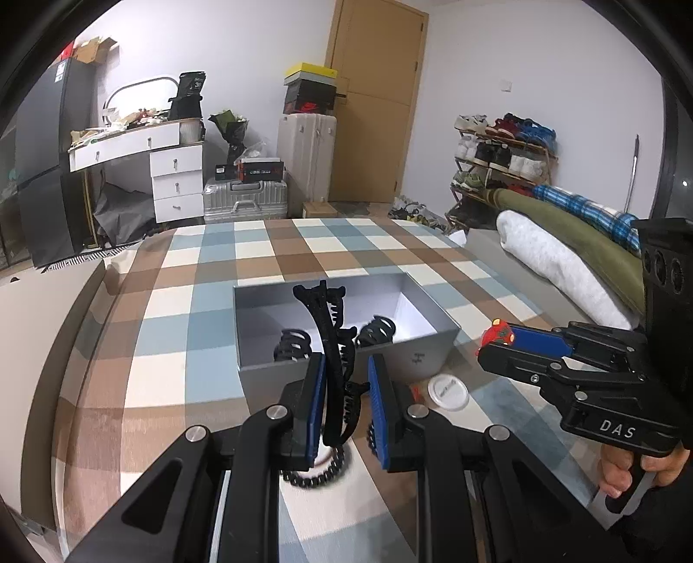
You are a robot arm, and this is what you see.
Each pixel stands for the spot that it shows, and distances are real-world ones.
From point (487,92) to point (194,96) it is 193 centimetres.
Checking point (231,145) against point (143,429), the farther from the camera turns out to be point (231,145).
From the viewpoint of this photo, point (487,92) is 128 centimetres away.
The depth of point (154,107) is 106 centimetres.
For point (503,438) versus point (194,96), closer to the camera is point (503,438).
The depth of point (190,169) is 125 centimetres.
